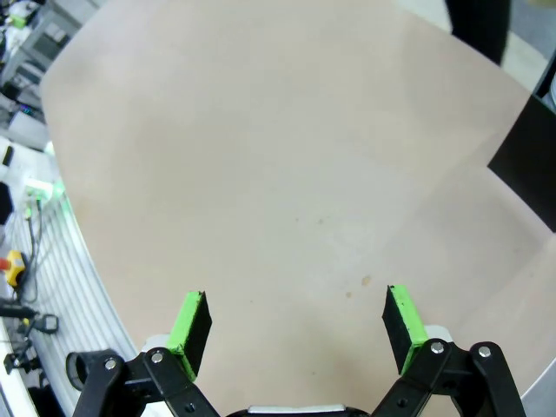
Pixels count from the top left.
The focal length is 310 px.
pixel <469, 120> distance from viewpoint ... 30.5 centimeters
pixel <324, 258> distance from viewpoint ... 32.6 centimeters
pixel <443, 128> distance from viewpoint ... 31.4 centimeters
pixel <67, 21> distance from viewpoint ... 143.4 centimeters
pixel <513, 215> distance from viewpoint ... 26.8 centimeters
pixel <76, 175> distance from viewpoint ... 50.1 centimeters
